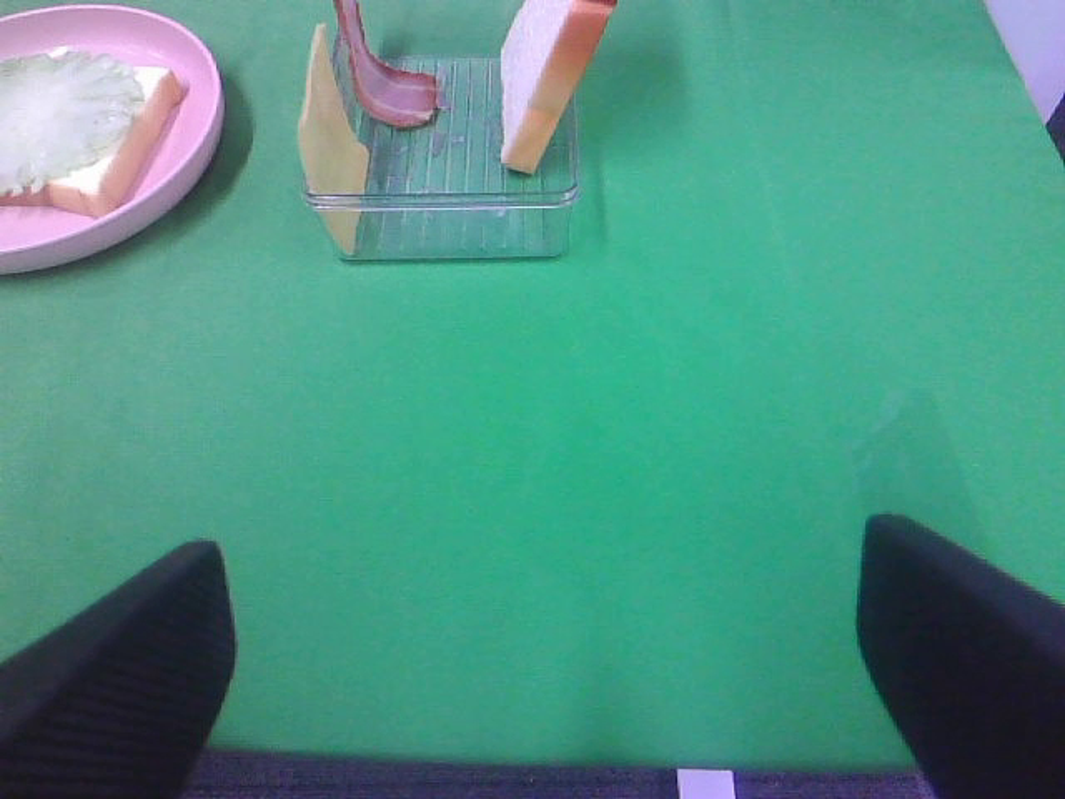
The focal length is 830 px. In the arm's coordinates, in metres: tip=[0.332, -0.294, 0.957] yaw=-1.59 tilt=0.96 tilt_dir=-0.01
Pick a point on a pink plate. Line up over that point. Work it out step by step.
Pink plate: at (39, 237)
Spot straight below the gripper: (528, 796)
Gap right in the picture ≈ -0.254 m
Gap up in the picture ≈ 0.264 m
Picture right, in the arm's axes = (cos(yaw), sin(yaw)) = (cos(-1.59), sin(-1.59)) = (-0.019, -1.000)
Picture up, in the arm's axes = (-sin(yaw), cos(yaw)) = (1.000, -0.019)
Move = gap right * picture right + gap up * picture up = -0.254 * (-0.019, -1.000) + 0.264 * (1.000, -0.019) = (0.269, 0.249) m
Target = tip + move = (0.332, -0.294) + (0.269, 0.249) = (0.601, -0.045) m
Distance to move = sqrt(0.269^2 + 0.249^2) = 0.367 m
Lined up before moving (within 0.02 m)? 0.367 >= 0.02, so no
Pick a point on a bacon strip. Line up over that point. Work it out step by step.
Bacon strip: at (401, 99)
Spot straight below the gripper: (528, 796)
Gap right in the picture ≈ -0.074 m
Gap up in the picture ≈ 0.375 m
Picture right, in the arm's axes = (cos(yaw), sin(yaw)) = (cos(-1.59), sin(-1.59)) = (-0.019, -1.000)
Picture up, in the arm's axes = (-sin(yaw), cos(yaw)) = (1.000, -0.019)
Move = gap right * picture right + gap up * picture up = -0.074 * (-0.019, -1.000) + 0.375 * (1.000, -0.019) = (0.376, 0.067) m
Target = tip + move = (0.332, -0.294) + (0.376, 0.067) = (0.708, -0.227) m
Distance to move = sqrt(0.376^2 + 0.067^2) = 0.382 m
Lined up before moving (within 0.02 m)? 0.382 >= 0.02, so no
